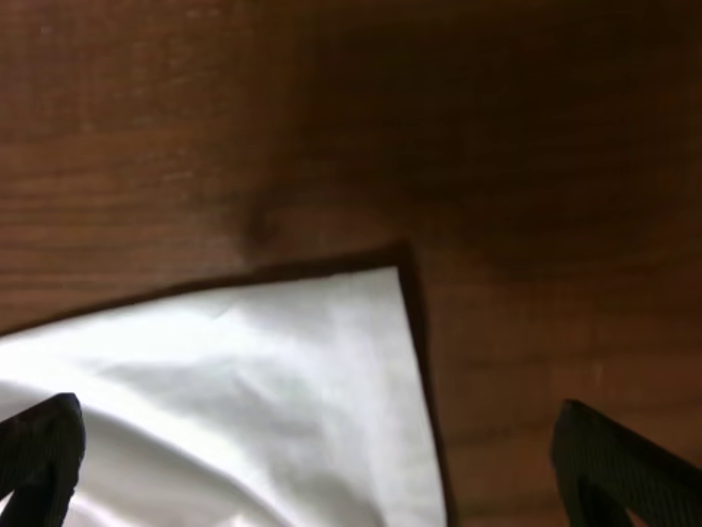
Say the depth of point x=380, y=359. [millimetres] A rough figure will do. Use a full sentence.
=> The depth at point x=380, y=359 is 142 millimeters.
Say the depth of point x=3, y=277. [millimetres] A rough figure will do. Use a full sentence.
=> The depth at point x=3, y=277 is 148 millimeters.
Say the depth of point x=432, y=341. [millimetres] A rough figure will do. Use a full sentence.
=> The depth at point x=432, y=341 is 143 millimeters.
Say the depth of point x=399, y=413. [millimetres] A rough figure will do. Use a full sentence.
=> The depth at point x=399, y=413 is 143 millimeters.
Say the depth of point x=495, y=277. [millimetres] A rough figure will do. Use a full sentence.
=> The depth at point x=495, y=277 is 140 millimeters.
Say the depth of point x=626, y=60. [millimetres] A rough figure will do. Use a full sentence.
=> The depth at point x=626, y=60 is 130 millimeters.
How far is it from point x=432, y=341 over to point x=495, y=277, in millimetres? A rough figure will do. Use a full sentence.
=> The vector from point x=432, y=341 to point x=495, y=277 has a length of 26 millimeters.
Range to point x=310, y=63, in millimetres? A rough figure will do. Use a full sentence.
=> Point x=310, y=63 sits 134 millimeters from the camera.
